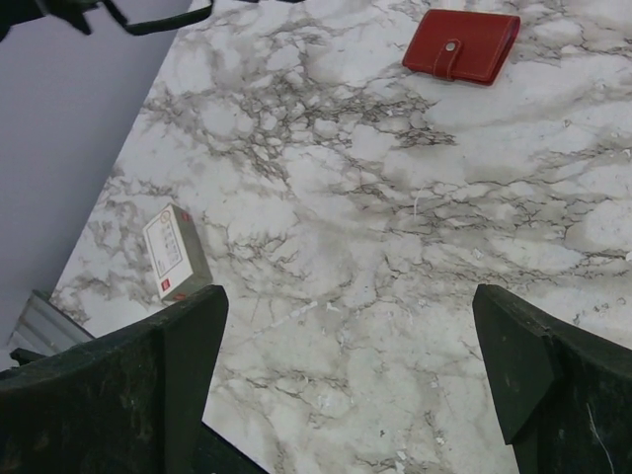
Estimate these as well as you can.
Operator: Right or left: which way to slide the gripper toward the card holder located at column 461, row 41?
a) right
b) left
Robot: a) right
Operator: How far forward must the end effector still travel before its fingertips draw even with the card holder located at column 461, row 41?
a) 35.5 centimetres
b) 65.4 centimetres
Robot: a) 35.5 centimetres
